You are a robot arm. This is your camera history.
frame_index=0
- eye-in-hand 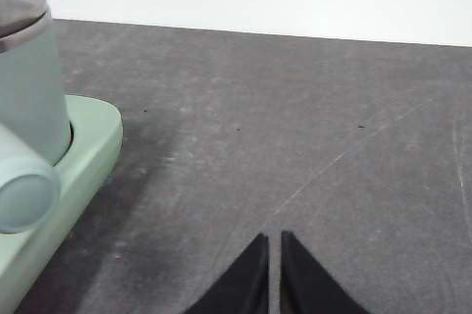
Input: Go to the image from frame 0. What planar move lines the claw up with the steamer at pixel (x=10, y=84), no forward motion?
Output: left 135mm; up 17mm
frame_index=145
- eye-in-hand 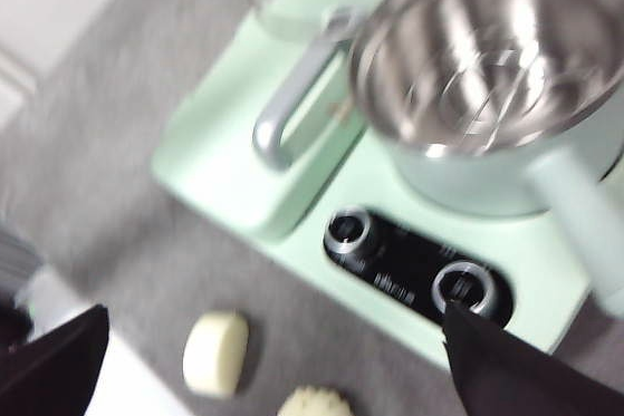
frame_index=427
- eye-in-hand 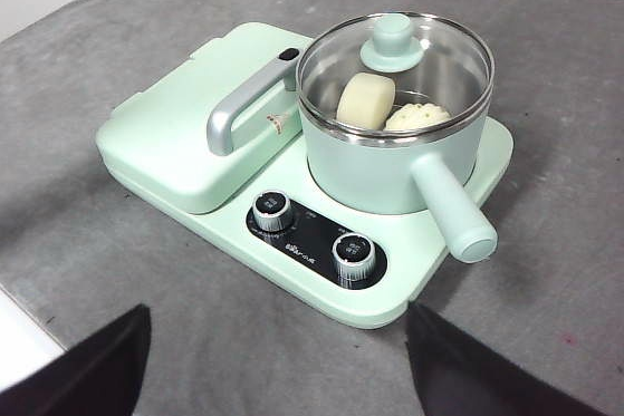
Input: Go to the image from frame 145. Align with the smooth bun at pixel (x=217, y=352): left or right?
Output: left
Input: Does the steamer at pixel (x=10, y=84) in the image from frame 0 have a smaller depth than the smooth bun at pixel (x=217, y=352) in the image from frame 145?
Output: yep
